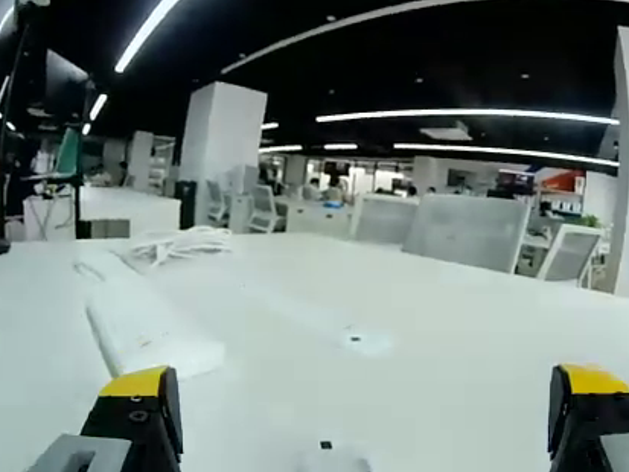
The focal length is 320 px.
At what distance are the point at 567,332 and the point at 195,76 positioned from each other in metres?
5.398

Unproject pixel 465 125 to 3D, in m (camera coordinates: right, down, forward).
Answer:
(2.172, -1.648, 4.173)

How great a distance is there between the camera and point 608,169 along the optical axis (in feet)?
10.936

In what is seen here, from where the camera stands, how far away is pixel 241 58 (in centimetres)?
382.6

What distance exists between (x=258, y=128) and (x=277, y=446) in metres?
5.145

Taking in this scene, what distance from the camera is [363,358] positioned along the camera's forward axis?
307 millimetres

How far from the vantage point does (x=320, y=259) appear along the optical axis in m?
0.775

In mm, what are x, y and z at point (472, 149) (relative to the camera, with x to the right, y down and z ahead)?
(2266, -1269, 4161)

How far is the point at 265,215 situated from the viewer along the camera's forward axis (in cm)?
362.3

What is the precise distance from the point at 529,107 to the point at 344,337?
14.800 feet

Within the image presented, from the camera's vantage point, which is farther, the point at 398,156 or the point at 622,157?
the point at 398,156

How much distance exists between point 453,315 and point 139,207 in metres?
2.172

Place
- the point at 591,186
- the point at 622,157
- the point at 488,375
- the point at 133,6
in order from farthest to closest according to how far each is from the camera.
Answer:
the point at 591,186, the point at 133,6, the point at 622,157, the point at 488,375

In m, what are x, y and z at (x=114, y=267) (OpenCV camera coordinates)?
(-0.368, 0.056, 0.507)

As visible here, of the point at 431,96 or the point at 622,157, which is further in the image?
the point at 431,96

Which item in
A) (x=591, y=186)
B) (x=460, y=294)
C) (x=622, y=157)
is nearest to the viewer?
(x=460, y=294)

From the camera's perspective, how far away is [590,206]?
3322 millimetres

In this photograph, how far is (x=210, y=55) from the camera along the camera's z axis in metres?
3.796

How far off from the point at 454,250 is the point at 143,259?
2.933 ft

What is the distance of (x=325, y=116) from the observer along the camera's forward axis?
4.747 metres

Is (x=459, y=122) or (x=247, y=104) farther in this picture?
(x=247, y=104)

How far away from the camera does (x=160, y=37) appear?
3.249 m

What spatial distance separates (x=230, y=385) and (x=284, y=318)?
0.161 metres
